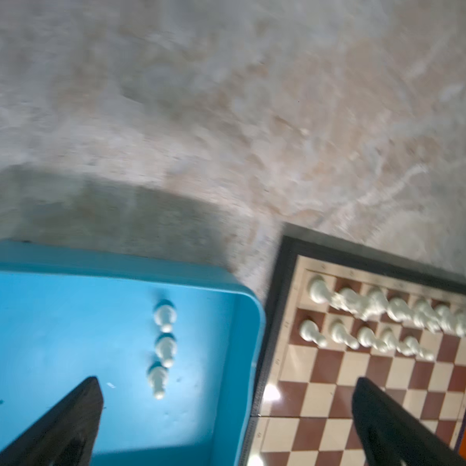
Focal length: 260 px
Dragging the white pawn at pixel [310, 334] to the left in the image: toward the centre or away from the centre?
Toward the centre
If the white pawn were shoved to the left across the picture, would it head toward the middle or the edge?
The middle
